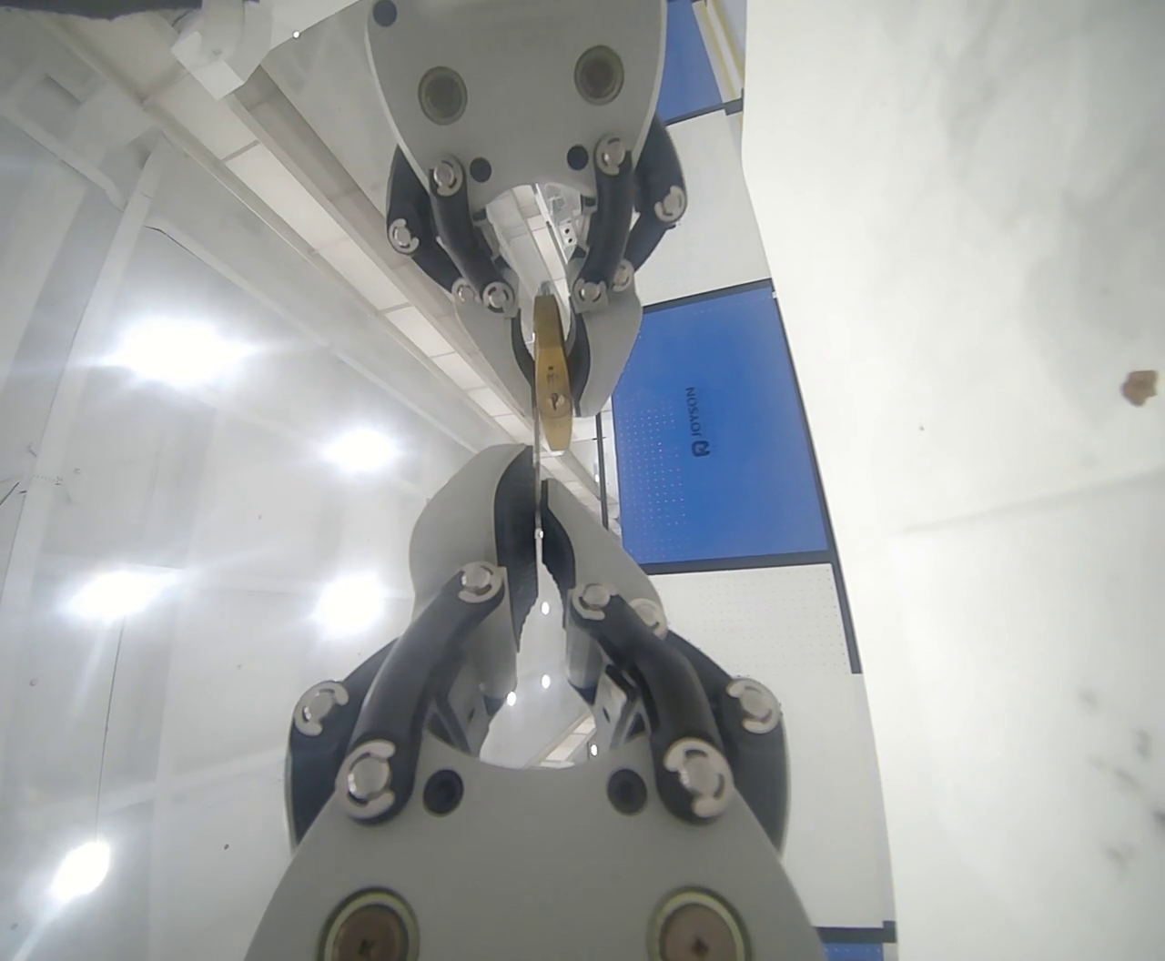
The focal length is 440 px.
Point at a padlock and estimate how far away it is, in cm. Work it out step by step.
Pixel: (550, 384)
Endpoints: (540, 294), (560, 452)
Span in pixels = √((560 − 540)² + (452 − 294)²) = 159 px
Actual span ≈ 5.4 cm
Depth = focal length × actual span ÷ span in pixels = 440 × 5.4 ÷ 159 = 14.9 cm
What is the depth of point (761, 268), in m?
2.358
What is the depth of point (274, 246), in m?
4.250
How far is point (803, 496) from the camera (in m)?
2.006
